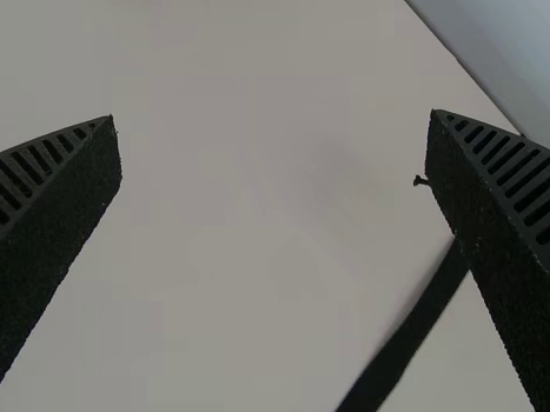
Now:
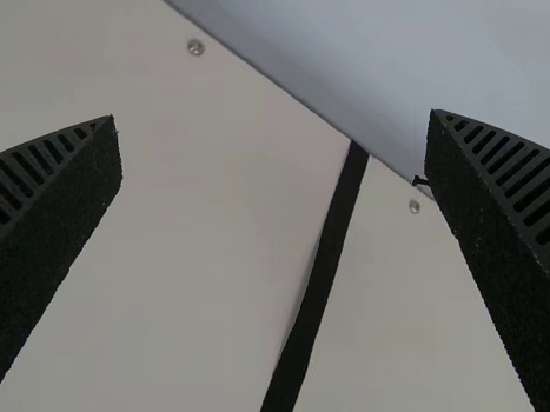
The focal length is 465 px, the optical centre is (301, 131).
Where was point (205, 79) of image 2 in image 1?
[366, 28]
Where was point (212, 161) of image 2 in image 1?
[351, 125]
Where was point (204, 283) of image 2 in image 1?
[310, 257]
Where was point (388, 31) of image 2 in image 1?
out of view
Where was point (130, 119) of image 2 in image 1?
[273, 58]
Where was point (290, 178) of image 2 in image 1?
hidden
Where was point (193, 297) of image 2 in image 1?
[296, 269]
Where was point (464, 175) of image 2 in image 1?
on the gripper
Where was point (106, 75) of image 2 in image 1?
[259, 4]
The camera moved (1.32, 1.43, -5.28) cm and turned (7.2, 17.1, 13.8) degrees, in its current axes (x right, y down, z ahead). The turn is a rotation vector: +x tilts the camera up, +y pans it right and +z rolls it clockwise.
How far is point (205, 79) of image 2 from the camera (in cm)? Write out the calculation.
Match in image 1: (366, 28)
Lens distortion: small
Without the rotation = (366, 28) rotated by (-7.2, -17.1, -13.8) degrees = (208, 91)
Parallax in y = 91 - 79 = 12 px
Pixels from centre = 91 - 131 = -40 px
Depth = (focal length × move down - pixels from centre × move ahead) / parallax = (465 × 1.43 - (-40) × (-5.28)) / 12 = (664.95 - 211.2) / 12 = 453.75 / 12 = 37.8 cm
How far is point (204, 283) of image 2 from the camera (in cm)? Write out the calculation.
Match in image 1: (310, 257)
Lens distortion: small
Without the rotation = (310, 257) rotated by (-7.2, -17.1, -13.8) degrees = (207, 338)
Parallax in y = 338 - 283 = 55 px
Pixels from centre = 338 - 131 = 207 px
Depth = (focal length × move down - pixels from centre × move ahead) / parallax = (465 × 1.43 - 207 × (-5.28)) / 55 = (664.95 - (-1092.96)) / 55 = 1757.91 / 55 = 32.0 cm
